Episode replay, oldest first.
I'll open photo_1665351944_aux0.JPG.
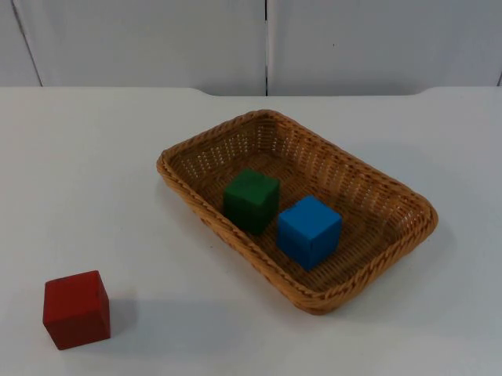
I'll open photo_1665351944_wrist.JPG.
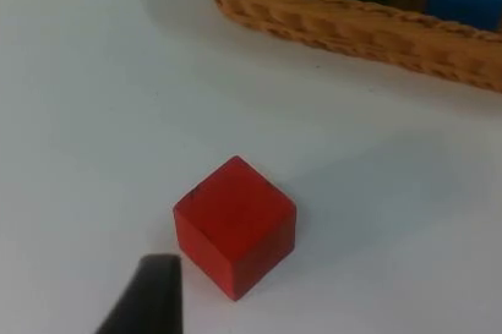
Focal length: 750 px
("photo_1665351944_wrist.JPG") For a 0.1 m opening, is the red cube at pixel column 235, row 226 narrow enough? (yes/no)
yes
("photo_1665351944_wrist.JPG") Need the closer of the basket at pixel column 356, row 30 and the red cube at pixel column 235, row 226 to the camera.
the red cube
